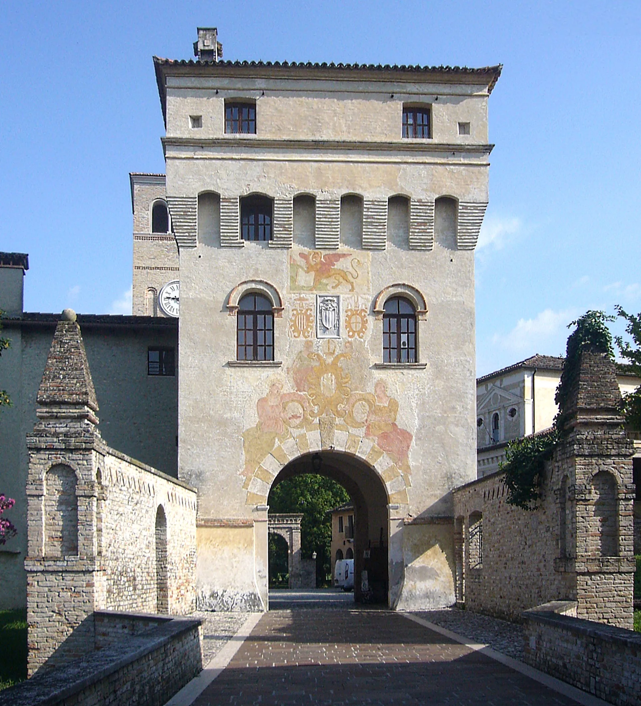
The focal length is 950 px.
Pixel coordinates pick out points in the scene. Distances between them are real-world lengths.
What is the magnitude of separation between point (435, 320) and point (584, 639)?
14.4 meters

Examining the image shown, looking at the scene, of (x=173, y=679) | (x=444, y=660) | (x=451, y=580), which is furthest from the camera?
(x=451, y=580)

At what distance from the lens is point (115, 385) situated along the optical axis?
87.4ft

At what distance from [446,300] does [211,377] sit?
20.8 ft

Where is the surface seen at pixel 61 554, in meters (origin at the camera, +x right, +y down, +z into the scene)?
(-3.89, 3.02, 14.23)

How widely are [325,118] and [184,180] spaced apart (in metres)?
4.00

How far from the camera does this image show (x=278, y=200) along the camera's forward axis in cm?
2422

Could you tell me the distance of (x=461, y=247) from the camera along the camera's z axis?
81.3ft

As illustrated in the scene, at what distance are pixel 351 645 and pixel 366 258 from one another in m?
11.5

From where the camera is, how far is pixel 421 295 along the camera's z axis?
24.5 metres

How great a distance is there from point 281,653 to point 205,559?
341 inches

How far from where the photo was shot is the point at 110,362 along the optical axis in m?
26.7

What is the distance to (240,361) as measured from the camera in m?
23.8

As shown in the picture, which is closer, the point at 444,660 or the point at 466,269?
the point at 444,660

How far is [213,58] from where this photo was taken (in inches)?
1065

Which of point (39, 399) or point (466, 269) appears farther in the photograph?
point (466, 269)

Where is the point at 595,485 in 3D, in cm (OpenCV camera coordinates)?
(431, 208, 1486)

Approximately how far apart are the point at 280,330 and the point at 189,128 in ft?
18.7

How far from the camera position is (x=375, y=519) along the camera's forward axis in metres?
28.6

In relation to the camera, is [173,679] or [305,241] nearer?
[173,679]

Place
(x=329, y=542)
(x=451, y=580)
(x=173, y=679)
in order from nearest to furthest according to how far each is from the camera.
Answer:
1. (x=173, y=679)
2. (x=451, y=580)
3. (x=329, y=542)

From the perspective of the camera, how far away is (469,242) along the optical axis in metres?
24.8

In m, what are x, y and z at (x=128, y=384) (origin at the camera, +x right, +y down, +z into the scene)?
(-5.40, 0.89, 26.66)
